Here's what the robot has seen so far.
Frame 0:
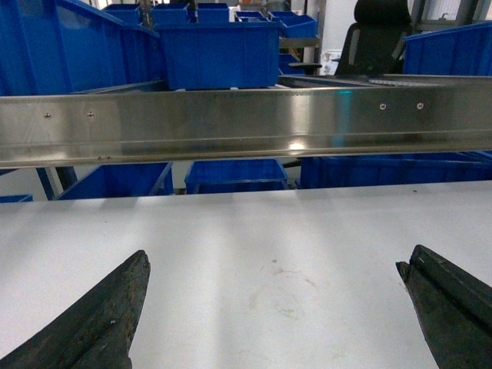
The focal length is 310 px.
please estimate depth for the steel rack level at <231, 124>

44.5 cm

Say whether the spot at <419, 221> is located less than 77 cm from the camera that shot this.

yes

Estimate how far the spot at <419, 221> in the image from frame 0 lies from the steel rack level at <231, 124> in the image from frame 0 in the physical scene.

31.8 cm

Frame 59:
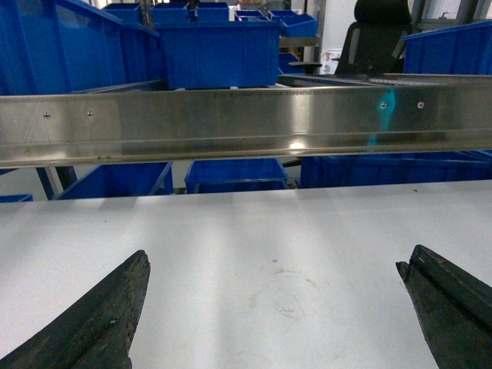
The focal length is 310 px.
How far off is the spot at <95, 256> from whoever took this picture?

40.4 cm

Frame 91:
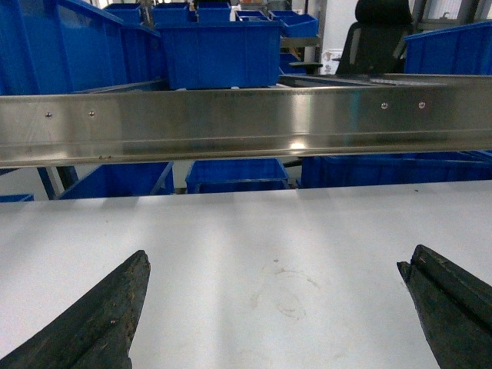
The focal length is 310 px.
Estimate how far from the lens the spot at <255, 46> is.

84.6 cm

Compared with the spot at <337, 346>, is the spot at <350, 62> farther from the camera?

yes

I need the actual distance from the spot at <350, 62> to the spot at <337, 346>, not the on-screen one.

183.9 cm

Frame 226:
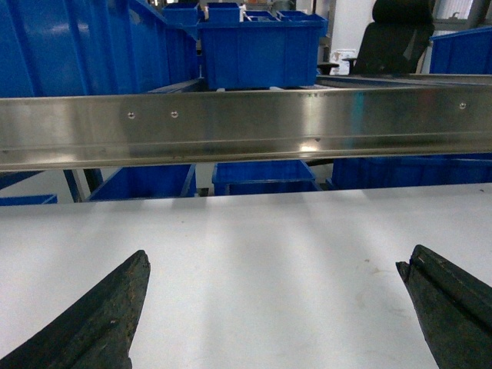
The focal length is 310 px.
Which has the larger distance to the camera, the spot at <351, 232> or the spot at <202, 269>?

the spot at <351, 232>

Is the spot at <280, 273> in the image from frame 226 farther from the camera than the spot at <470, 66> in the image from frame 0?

no

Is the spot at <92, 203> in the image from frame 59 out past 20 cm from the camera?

yes

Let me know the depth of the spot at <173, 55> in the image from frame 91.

84.2 cm

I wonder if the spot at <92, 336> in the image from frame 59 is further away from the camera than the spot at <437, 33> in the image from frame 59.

no

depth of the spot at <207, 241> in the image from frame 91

43.1 cm

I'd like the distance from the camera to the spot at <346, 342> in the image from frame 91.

29.8 cm

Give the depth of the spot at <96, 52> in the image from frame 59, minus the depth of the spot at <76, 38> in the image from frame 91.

8.5 cm

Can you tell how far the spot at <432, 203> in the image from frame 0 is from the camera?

51.0 cm

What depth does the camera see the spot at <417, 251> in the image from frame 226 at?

9.7 cm

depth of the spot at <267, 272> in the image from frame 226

38.1 cm

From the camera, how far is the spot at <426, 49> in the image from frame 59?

111.2 cm

